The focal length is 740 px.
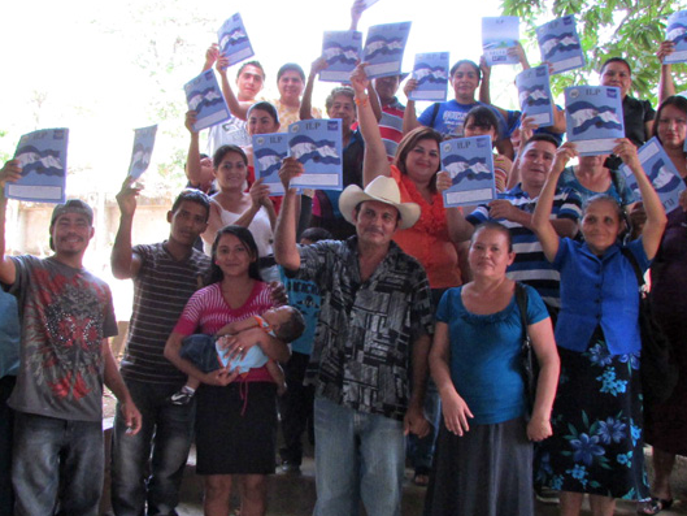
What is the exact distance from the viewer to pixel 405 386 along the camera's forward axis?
344 cm

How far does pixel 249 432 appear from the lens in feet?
11.7

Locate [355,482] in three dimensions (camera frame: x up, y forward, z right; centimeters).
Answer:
(-106, 349, 5)

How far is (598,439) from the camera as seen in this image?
3447mm

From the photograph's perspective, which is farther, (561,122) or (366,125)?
(561,122)

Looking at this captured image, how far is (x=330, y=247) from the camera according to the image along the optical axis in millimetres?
3698

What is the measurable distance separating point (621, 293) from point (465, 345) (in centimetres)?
80

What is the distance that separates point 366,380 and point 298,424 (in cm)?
101

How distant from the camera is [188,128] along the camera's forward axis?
4413mm

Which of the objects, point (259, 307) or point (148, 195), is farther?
point (148, 195)

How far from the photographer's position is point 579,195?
4.01 metres

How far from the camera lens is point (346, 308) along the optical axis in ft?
11.6

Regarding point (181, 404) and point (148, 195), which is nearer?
point (181, 404)

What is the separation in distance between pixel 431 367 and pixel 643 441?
121 centimetres

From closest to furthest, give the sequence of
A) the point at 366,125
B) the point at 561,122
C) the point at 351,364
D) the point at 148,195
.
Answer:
the point at 351,364 < the point at 366,125 < the point at 561,122 < the point at 148,195

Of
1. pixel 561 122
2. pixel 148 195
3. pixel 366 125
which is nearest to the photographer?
pixel 366 125

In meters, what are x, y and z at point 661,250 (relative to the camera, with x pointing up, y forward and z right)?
(0.04, 3.92, 1.63)

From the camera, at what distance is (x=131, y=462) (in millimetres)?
3687

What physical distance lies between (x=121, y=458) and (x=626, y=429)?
7.98 ft

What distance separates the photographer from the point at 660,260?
12.9 ft

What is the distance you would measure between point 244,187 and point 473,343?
1820 millimetres

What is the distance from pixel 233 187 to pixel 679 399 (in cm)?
264

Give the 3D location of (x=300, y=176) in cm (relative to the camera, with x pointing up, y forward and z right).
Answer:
(40, 365, -21)
